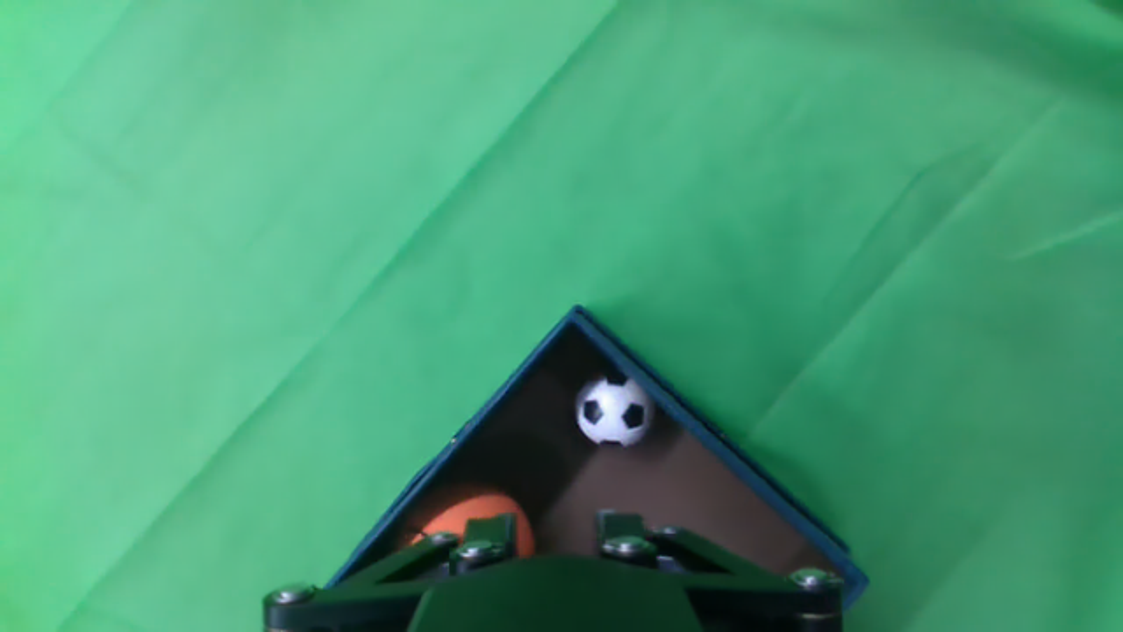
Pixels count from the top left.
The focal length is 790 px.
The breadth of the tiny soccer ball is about 3 cm.
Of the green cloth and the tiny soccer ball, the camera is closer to the tiny soccer ball.
